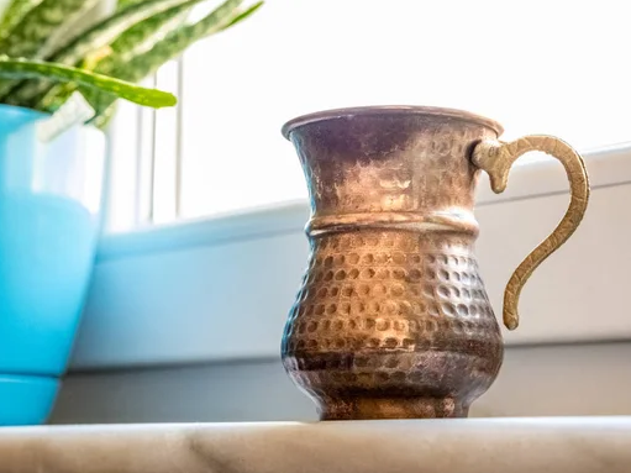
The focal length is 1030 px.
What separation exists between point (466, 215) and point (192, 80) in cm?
47

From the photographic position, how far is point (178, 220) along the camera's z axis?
0.77 metres

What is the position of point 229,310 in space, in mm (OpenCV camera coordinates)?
(-59, 50, 696)

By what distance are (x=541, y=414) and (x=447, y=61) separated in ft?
0.84

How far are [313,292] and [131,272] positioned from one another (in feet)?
1.21

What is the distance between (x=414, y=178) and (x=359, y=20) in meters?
0.34

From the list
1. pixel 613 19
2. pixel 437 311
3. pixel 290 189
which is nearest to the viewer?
pixel 437 311

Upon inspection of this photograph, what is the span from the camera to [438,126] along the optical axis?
42 cm

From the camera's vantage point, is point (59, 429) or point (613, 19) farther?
point (613, 19)

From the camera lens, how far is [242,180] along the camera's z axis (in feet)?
2.66

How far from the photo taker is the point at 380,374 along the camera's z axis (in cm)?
40

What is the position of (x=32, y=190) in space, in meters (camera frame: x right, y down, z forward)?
(-0.18, -0.03, 0.65)

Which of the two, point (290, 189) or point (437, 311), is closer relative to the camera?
point (437, 311)

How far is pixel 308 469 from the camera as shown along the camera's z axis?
372mm

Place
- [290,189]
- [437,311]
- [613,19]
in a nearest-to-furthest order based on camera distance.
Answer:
[437,311], [613,19], [290,189]

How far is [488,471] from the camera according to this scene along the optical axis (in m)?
0.33

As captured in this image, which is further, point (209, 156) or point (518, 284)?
point (209, 156)

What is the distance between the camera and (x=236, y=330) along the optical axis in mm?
688

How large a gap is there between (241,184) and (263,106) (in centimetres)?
6

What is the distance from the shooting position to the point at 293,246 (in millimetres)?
665

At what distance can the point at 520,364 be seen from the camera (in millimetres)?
567

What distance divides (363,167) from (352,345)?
76mm

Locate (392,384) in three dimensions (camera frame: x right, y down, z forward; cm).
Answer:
(3, 6, 41)
